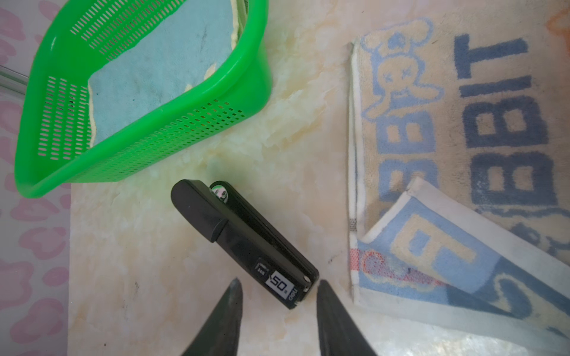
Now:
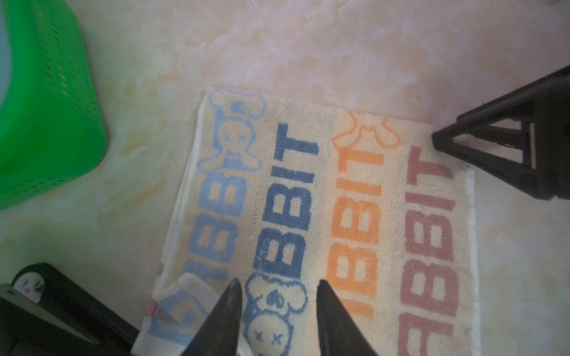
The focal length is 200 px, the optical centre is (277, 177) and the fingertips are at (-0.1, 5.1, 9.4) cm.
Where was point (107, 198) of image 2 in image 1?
[270, 134]
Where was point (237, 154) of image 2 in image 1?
[405, 91]
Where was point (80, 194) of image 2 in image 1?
[249, 131]
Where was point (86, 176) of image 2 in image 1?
[254, 116]
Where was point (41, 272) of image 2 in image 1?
[225, 187]
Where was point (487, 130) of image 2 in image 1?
out of view
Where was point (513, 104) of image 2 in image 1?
out of view
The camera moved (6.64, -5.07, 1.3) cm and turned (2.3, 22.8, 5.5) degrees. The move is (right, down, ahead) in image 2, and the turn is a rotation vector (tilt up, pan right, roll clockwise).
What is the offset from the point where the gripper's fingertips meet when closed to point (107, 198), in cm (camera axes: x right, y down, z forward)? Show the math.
Same point in image 1: (270, 134)
Lens distortion: small
Corrected for the turn = (270, 134) rotated by (-2.3, -22.8, -5.5) degrees = (181, 143)
Parallax in x = 181 − 107 = 74 px
Pixels from centre = 181 − 277 = -96 px
Depth = (focal length × move right − pixels from centre × move ahead) / parallax = (200 × 6.64 − (-96) × 1.3) / 74 = (1328 − (-124.8)) / 74 = 1452.8 / 74 = 19.6 cm
Right of the camera ≈ -16.7 cm
Down from the camera ≈ 1.9 cm
Offset = (right, down, depth) − fingertips = (-16.7, 1.9, 19.6) − (-0.1, 5.1, 9.4) = (-16.6, -3.2, 10.2) cm
Is that point where the fingertips would close? no
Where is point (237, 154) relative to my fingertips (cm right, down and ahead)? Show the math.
Same point in image 1: (405, 91)
Lens distortion: small
Corrected for the turn = (405, 91) rotated by (-2.3, -22.8, -5.5) degrees = (304, 105)
Parallax in x = 304 − 237 = 67 px
Pixels from centre = 304 − 277 = 27 px
Depth = (focal length × move right − pixels from centre × move ahead) / parallax = (200 × 6.64 − 27 × 1.3) / 67 = (1328 − 35.1) / 67 = 1292.9 / 67 = 19.3 cm
Right of the camera = (x − centre x) × depth / focal length = (237 − 277) × 19.3 / 200 = -3.9 cm
Down from the camera = (y − centre y) × depth / focal length = (154 − 177) × 19.3 / 200 = -2.2 cm
Offset = (right, down, depth) − fingertips = (-3.9, -2.2, 19.3) − (-0.1, 5.1, 9.4) = (-3.8, -7.3, 9.9) cm
Is that point where the fingertips would close? no
